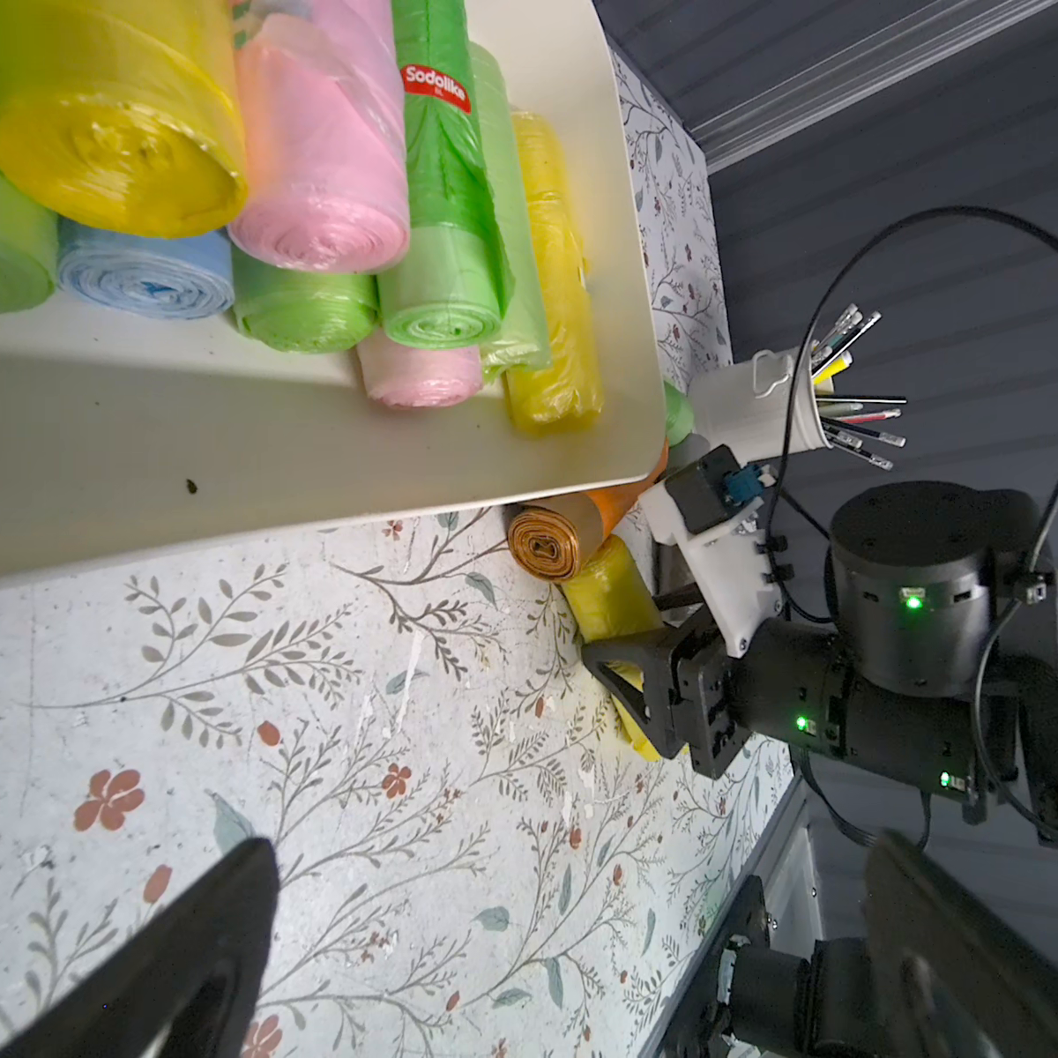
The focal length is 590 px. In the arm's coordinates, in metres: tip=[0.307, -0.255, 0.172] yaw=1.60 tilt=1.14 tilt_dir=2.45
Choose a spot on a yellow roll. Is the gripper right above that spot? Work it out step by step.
Yellow roll: pixel (105, 82)
Where the gripper would land: (149, 794)
Gap right in the image ≈ -0.065 m
Gap up in the image ≈ 0.135 m
Image right, in the arm's axes = (cos(yaw), sin(yaw)) = (cos(1.60), sin(1.60)) = (-0.029, 1.000)
Image up, in the arm's axes = (-sin(yaw), cos(yaw)) = (-1.000, -0.029)
Move = gap right × image right + gap up × image up = -0.065 × (-0.029, 1.000) + 0.135 × (-1.000, -0.029) = (-0.133, -0.069) m
Target = tip + move = (0.307, -0.255) + (-0.133, -0.069) = (0.174, -0.324) m
Length of the move = √((-0.133)² + (-0.069)²) = 0.150 m
Lined up (within 0.02 m)? 0.150 ≥ 0.02, so no
